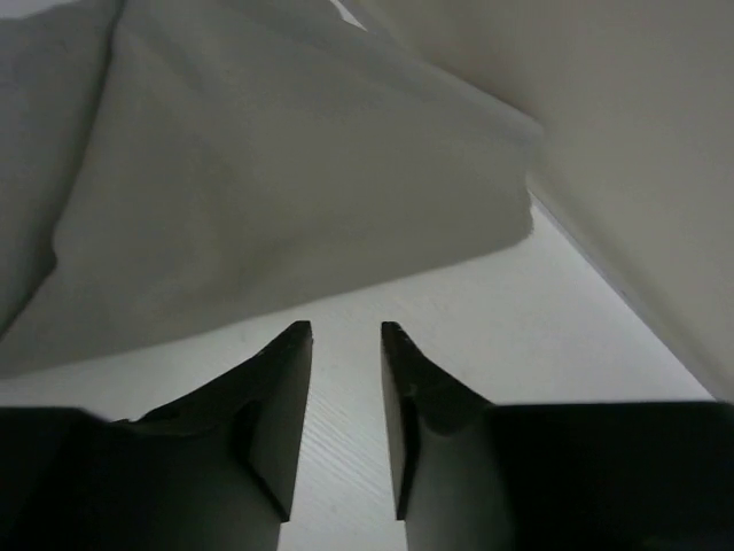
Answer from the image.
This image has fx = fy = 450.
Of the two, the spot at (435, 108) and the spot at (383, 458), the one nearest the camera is the spot at (383, 458).
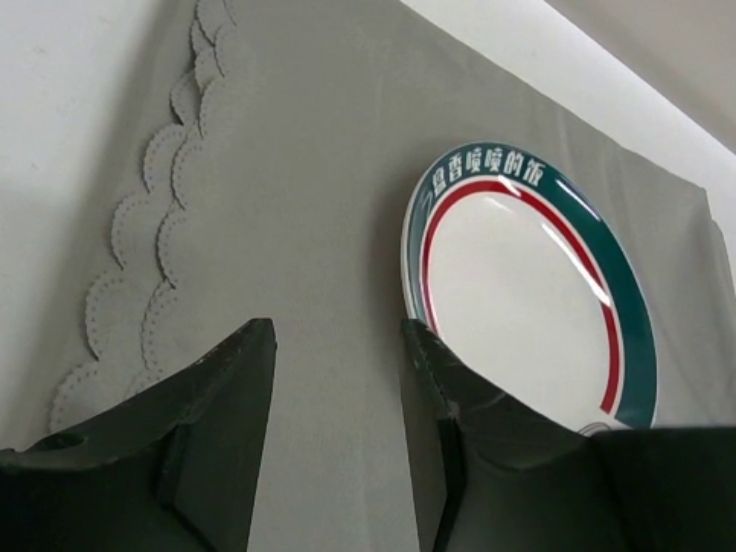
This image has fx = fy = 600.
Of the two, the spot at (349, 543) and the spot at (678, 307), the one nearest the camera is the spot at (349, 543).
